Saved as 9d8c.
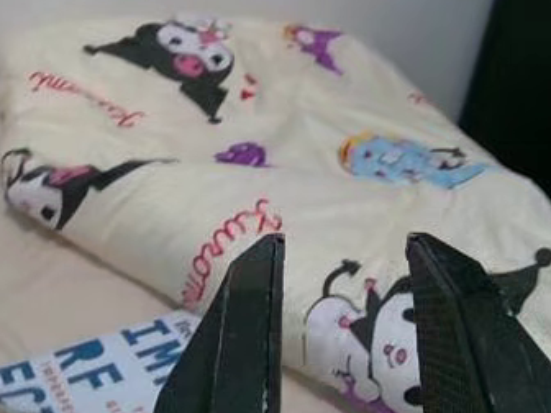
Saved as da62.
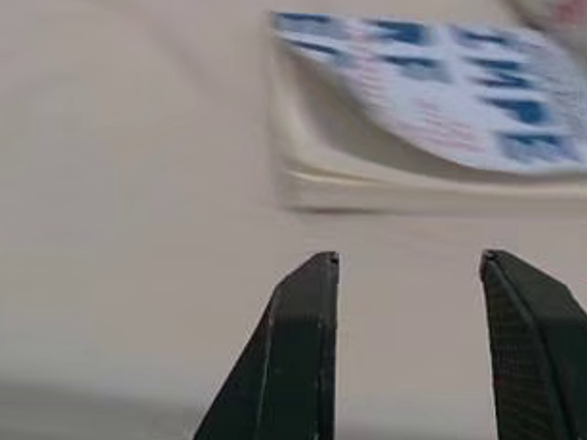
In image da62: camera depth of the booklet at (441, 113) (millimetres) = 445
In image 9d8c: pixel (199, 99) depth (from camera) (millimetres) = 926
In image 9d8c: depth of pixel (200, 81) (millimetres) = 948
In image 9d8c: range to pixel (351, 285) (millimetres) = 579
